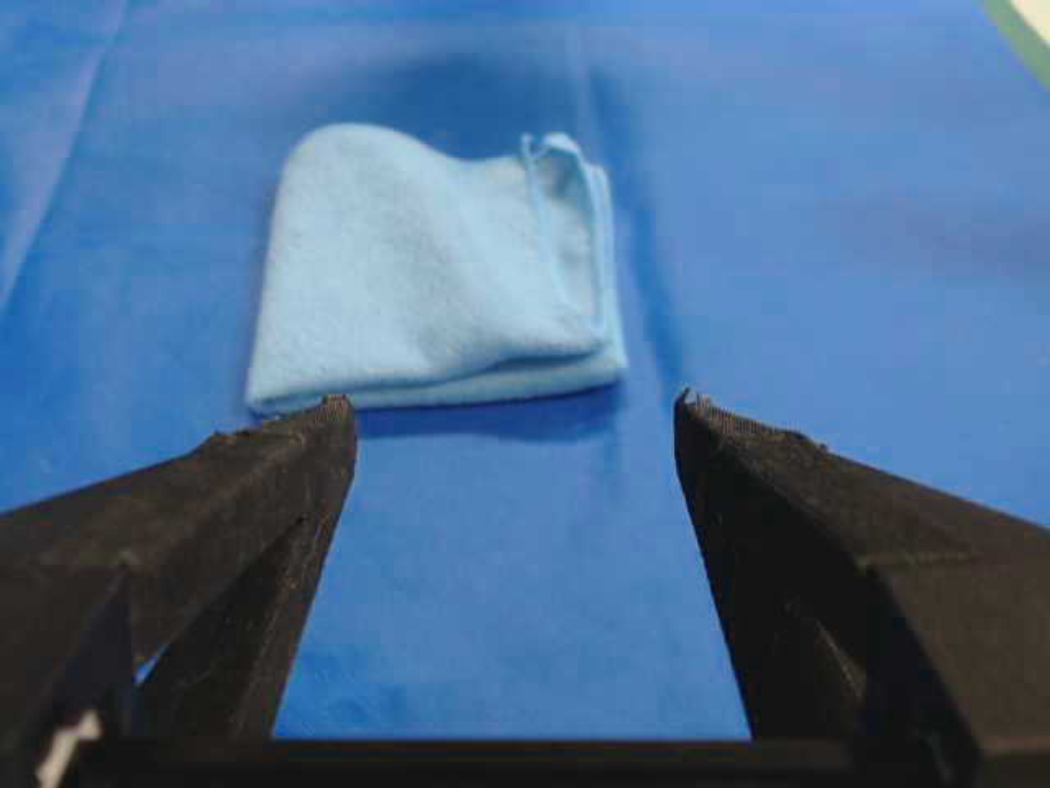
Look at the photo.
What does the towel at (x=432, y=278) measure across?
about 15.1 cm
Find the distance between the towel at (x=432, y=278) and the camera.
about 42.9 cm
